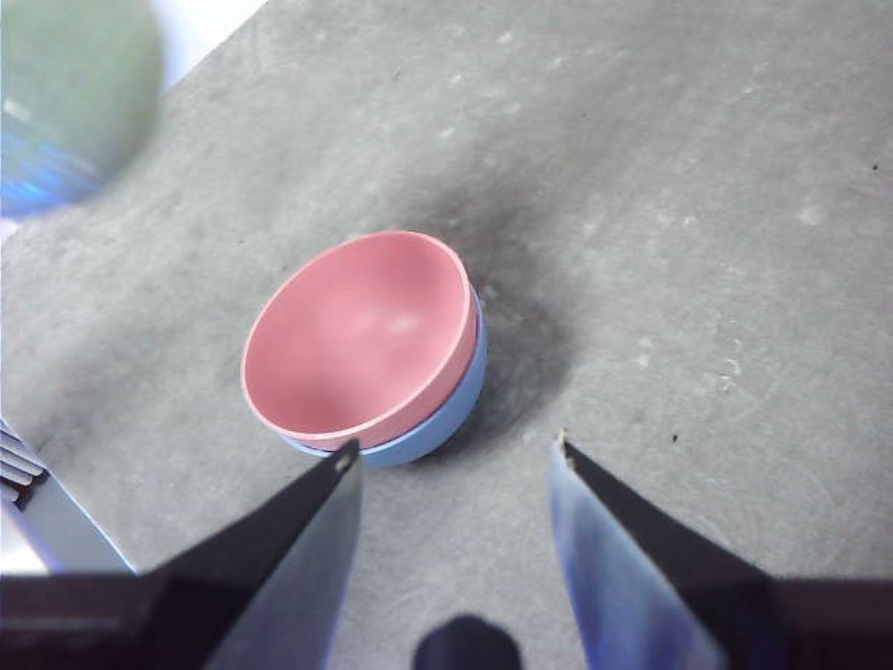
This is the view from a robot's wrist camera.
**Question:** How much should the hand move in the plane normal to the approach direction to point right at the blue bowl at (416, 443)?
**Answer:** The alignment correction needed for the blue bowl at (416, 443) in gripper coordinates is 2.2 centimeters left and 10.7 centimeters down.

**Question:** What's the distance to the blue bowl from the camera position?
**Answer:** The camera sees the blue bowl at a depth of 34.1 centimeters.

